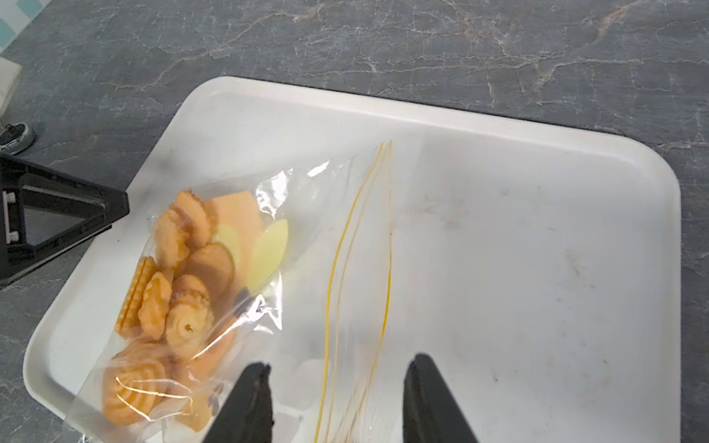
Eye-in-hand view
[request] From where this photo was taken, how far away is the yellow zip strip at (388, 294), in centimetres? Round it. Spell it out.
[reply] Twenty-nine centimetres
